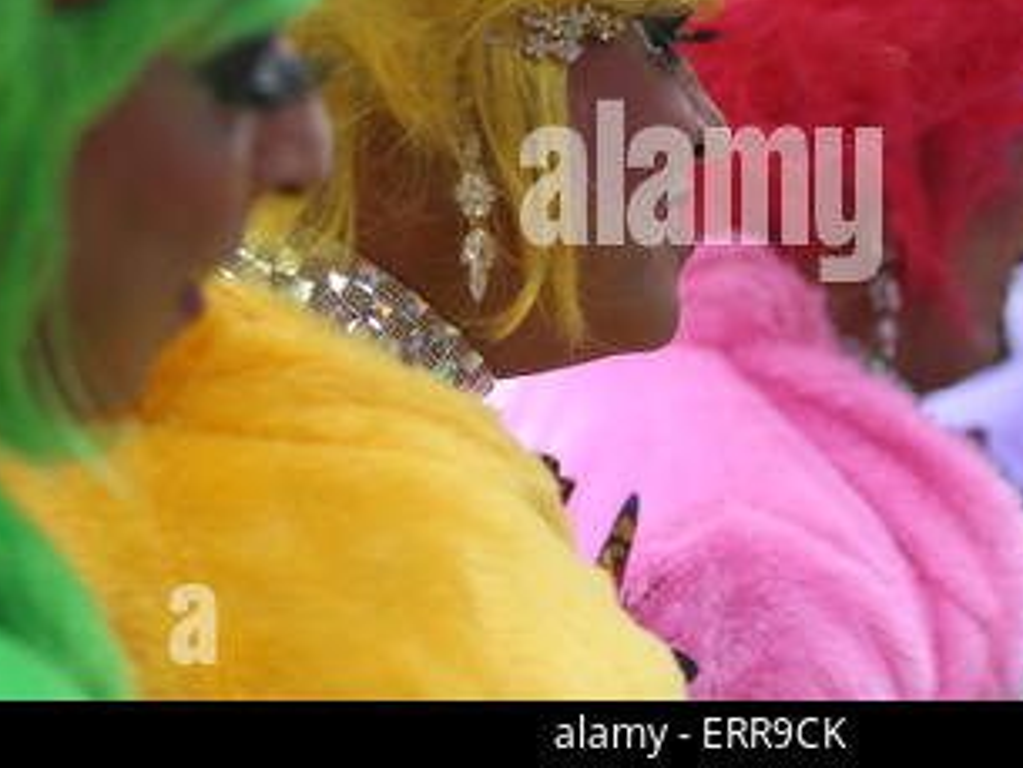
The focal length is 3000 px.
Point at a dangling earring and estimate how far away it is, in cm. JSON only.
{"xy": [477, 216], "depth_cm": 111.6}
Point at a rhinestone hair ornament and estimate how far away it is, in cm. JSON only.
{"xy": [561, 31], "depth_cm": 112.5}
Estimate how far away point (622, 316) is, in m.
1.164
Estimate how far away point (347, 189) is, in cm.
110.2
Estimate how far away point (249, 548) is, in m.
0.934
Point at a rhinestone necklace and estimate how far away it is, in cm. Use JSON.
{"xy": [370, 310], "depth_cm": 109.8}
